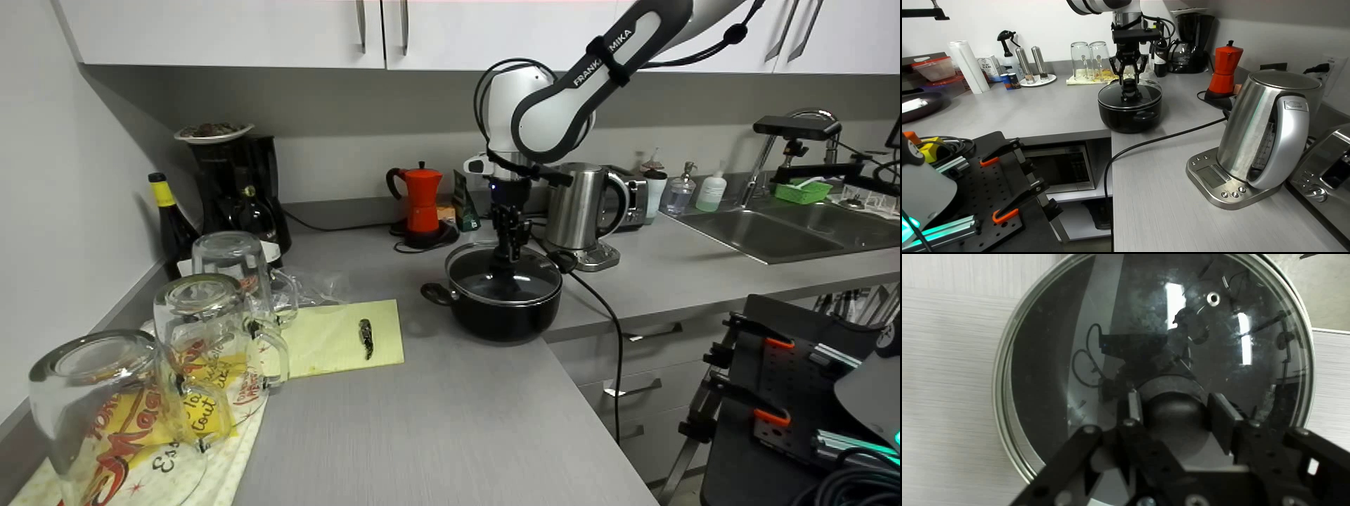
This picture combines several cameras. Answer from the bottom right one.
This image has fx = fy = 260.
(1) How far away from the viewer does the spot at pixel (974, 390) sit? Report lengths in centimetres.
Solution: 33.0
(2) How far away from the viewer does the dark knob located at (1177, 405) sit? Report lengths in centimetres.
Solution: 15.7
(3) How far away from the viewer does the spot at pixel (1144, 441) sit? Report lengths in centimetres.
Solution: 10.7
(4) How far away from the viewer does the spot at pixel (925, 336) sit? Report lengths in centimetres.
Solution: 30.9
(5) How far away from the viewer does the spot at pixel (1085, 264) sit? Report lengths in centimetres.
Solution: 18.5
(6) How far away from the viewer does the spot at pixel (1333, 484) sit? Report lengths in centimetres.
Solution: 10.2
